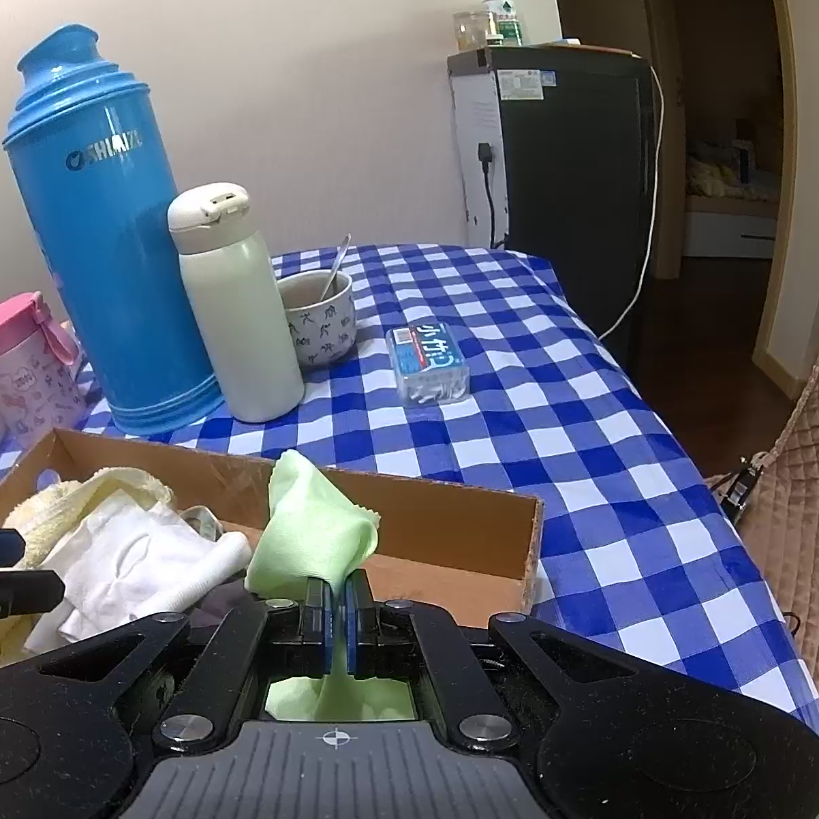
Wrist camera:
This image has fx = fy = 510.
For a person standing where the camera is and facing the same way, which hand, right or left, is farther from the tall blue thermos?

Right

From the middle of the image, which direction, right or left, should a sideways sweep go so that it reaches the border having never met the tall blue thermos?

Right

